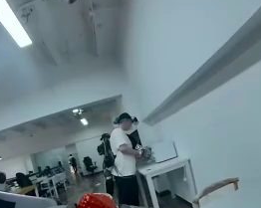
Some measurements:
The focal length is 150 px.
Guess how far the point at (23, 169) is from the lens. Answer in feet.
The camera is 11.7 feet from the point at (23, 169).
Need to know the nearer one: the point at (224, 171) or the point at (81, 145).
The point at (224, 171) is closer.
How far does the point at (88, 31) lie from the point of view of this shot (feet)?
8.5 feet.
How far does the point at (1, 61) lie from the point of view of this shot (feet)?
I'd say 7.4 feet.
Can you tell me whether the point at (80, 10) or the point at (43, 86) is closer to the camera?
The point at (80, 10).
